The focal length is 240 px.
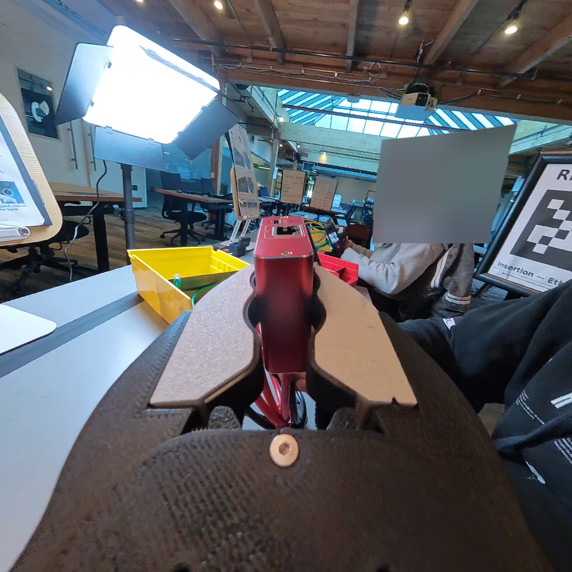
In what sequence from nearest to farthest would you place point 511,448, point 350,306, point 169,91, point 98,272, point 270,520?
1. point 270,520
2. point 350,306
3. point 511,448
4. point 169,91
5. point 98,272

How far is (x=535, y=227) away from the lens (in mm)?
551

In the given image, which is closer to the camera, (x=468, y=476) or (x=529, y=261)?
(x=468, y=476)

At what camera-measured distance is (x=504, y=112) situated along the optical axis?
3855 mm

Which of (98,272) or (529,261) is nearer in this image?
(529,261)

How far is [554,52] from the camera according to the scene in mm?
3190

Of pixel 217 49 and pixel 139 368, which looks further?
pixel 217 49

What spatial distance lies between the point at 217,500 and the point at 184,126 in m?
0.815

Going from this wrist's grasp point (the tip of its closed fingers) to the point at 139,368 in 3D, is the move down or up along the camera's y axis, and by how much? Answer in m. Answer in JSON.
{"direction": "down", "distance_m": 0.033}

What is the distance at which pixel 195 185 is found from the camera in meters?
4.546

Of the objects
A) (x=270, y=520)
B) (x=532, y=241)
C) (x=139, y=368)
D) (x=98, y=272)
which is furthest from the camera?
(x=98, y=272)

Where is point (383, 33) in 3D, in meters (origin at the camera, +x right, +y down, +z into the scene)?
(1.415, -3.669, 3.491)

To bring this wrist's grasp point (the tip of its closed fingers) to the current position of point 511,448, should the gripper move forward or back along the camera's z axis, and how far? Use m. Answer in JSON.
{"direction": "forward", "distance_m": 0.113}

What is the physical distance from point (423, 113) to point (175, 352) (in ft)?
17.377

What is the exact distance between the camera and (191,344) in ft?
0.259

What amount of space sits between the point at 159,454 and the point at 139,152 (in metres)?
0.826

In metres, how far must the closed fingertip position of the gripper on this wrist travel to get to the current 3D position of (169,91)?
0.614

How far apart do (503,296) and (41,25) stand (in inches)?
291.81

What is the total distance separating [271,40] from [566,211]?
16.419ft

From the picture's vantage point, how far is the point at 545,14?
2.750 metres

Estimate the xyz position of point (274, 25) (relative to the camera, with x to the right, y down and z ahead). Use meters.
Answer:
(-0.172, -3.918, 3.609)

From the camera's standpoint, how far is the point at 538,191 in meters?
0.545

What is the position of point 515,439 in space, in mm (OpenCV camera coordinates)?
(239, 160, 250)

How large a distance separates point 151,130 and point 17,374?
62.7 centimetres

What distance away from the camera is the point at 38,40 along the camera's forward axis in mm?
3447

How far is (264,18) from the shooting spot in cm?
328.9

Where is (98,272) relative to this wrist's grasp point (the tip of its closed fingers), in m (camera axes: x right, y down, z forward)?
(-1.723, -0.115, 2.058)
